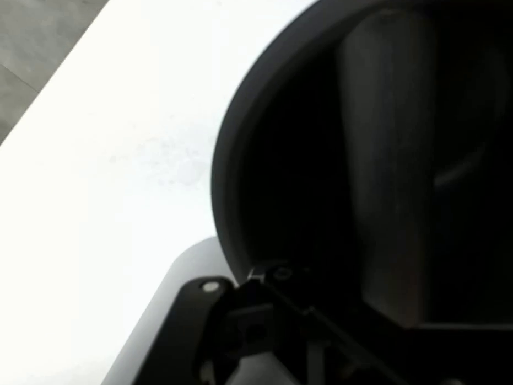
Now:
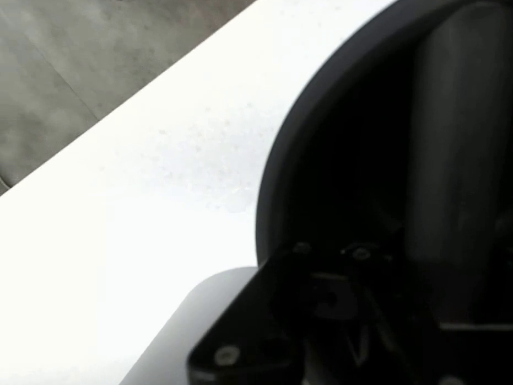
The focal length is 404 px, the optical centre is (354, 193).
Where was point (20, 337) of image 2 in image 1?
[20, 339]
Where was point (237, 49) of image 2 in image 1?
[144, 8]
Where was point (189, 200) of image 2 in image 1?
[142, 179]
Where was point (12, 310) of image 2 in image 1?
[3, 316]
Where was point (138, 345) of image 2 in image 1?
[135, 326]
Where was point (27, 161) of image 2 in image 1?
hidden
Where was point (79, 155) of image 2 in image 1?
[15, 153]
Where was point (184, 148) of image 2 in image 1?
[121, 127]
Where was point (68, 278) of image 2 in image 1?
[47, 277]
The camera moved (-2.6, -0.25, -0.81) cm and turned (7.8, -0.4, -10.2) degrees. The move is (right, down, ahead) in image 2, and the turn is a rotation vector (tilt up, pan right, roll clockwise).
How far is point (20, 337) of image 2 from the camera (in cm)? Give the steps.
Match in image 1: (20, 339)
Lens distortion: small
Corrected for the turn = (20, 339) rotated by (-7.8, 0.4, 10.2) degrees = (-18, 337)
Parallax in x = -18 − 20 = -38 px
Pixels from centre = -18 − 354 = -372 px
Depth = (focal length × move right − pixels from centre × move ahead) / parallax = (404 × (-2.6) − (-372) × (-0.81)) / (-38) = (-1050.4 − 301.32) / (-38) = -1351.72 / (-38) = 35.6 cm
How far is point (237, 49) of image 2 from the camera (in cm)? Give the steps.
Match in image 1: (144, 8)
Lens distortion: small
Corrected for the turn = (144, 8) rotated by (-7.8, 0.4, 10.2) degrees = (188, 40)
Parallax in x = 188 − 237 = -49 px
Pixels from centre = 188 − 354 = -166 px
Depth = (focal length × move right − pixels from centre × move ahead) / parallax = (404 × (-2.6) − (-166) × (-0.81)) / (-49) = (-1050.4 − 134.46) / (-49) = -1184.86 / (-49) = 24.2 cm
